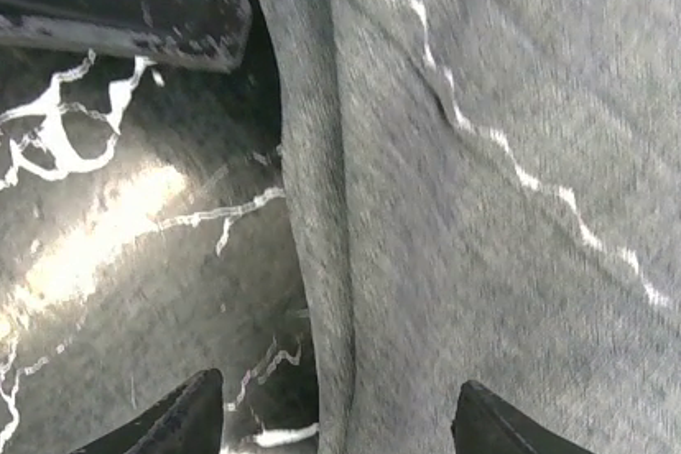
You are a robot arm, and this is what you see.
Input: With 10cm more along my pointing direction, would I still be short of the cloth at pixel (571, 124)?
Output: No.
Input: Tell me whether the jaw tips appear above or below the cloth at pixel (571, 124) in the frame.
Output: Below.
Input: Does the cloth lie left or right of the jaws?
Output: Right.
